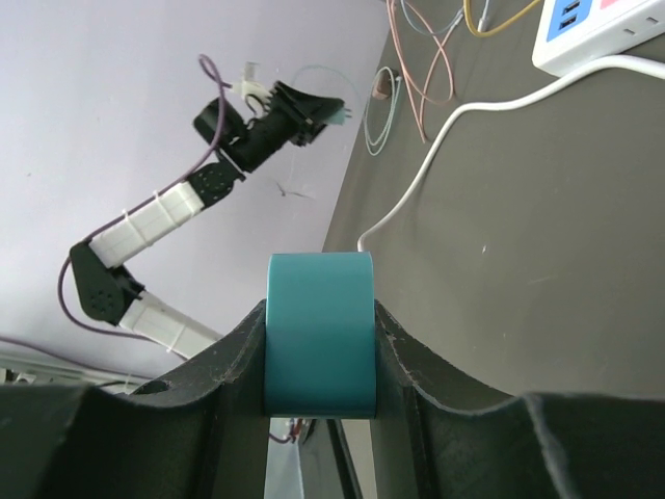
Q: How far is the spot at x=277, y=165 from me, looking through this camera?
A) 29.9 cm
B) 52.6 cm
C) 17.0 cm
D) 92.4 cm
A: D) 92.4 cm
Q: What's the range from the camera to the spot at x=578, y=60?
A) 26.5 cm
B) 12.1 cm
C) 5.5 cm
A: A) 26.5 cm
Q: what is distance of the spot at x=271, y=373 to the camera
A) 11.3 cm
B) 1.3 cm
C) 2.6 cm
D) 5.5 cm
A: A) 11.3 cm
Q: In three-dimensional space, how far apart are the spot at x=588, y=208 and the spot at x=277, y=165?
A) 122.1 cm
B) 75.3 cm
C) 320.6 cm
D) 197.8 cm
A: B) 75.3 cm
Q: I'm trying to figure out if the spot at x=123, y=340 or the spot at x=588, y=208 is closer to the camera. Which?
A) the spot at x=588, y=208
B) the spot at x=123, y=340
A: A) the spot at x=588, y=208
